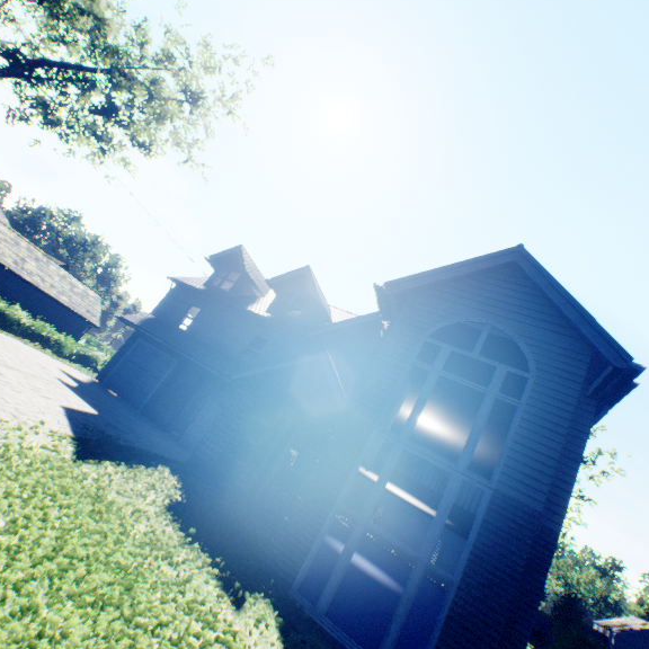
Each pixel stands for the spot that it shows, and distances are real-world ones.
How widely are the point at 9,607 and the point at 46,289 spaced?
1151 inches

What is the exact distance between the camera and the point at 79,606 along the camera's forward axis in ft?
13.6

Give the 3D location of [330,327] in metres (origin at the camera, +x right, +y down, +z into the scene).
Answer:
(0.30, 0.15, 16.59)

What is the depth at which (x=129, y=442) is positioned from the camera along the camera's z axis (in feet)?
35.0

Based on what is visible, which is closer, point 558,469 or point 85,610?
point 85,610

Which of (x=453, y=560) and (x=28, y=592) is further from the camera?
(x=453, y=560)

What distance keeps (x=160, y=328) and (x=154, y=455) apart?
9805 mm

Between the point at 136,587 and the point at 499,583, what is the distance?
567 cm

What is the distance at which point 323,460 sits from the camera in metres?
7.84

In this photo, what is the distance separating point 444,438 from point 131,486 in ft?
48.9

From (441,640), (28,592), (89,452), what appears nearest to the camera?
(28,592)

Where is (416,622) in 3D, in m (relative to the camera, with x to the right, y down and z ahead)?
(2.76, 8.93, 10.72)

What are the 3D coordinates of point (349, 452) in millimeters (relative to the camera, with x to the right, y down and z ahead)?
(555, 2773, 7780)

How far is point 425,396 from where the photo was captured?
7.95 metres

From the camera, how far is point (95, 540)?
18.3ft

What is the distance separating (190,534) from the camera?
7.30 meters

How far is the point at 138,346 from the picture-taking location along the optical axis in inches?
789

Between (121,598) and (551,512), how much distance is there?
7.63 metres

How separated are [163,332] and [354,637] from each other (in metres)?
15.9

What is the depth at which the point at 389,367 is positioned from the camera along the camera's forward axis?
854 centimetres

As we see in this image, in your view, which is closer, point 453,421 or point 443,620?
point 443,620

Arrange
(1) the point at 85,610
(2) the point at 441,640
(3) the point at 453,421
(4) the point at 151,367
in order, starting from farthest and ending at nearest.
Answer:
(4) the point at 151,367 → (3) the point at 453,421 → (2) the point at 441,640 → (1) the point at 85,610

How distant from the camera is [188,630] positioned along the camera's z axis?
15.9ft
